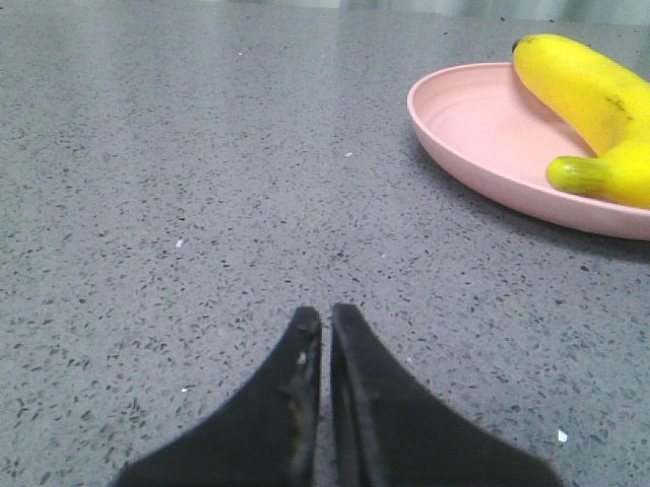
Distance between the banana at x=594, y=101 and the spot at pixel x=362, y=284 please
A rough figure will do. 19 cm.
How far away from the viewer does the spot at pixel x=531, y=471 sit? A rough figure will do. 5 cm.
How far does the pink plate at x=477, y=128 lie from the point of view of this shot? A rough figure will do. 33 cm.
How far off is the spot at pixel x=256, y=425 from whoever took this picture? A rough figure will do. 6 cm.
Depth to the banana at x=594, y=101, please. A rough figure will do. 28 cm.
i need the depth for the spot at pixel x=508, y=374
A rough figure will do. 17 cm.
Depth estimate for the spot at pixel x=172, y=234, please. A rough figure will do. 22 cm.
